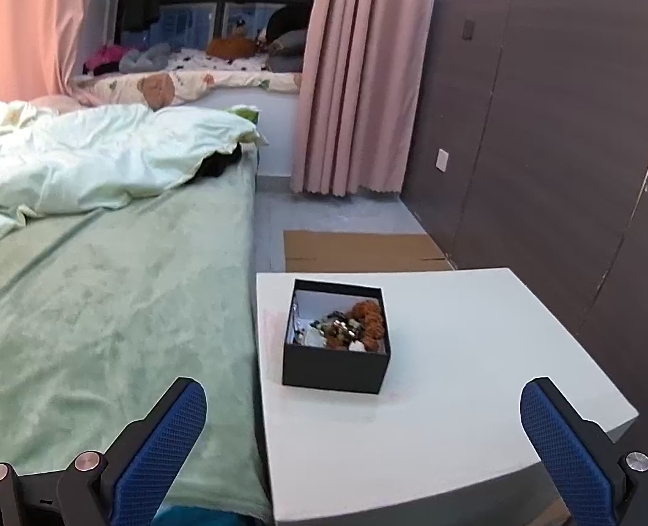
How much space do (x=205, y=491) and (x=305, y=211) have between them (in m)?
1.638

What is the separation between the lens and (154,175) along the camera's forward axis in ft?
2.509

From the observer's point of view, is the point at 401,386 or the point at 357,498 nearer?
the point at 357,498

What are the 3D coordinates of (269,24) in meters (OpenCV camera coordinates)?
(-0.345, -1.375, 1.851)

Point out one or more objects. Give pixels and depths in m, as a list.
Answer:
- white table (479, 433): 0.328 m
- black box (335, 371): 0.358 m
- pink curtain (358, 46): 1.532 m
- bed (70, 309): 0.425 m

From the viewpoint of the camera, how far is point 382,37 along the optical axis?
1539 mm

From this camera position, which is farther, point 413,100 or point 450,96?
point 413,100

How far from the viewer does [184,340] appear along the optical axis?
415mm

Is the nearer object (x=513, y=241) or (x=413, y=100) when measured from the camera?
(x=513, y=241)

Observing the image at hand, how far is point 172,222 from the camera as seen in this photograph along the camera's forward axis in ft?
2.192

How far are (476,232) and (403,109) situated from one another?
0.820 meters

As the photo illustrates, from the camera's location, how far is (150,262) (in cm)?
54.5

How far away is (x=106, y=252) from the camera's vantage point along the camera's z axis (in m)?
0.555

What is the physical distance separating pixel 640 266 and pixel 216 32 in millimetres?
2786

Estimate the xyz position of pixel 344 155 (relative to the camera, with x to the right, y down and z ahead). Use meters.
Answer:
(0.097, -0.530, 1.812)

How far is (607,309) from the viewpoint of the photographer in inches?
27.89

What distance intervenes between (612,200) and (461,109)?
86.4 centimetres

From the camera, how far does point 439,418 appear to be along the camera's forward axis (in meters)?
0.347
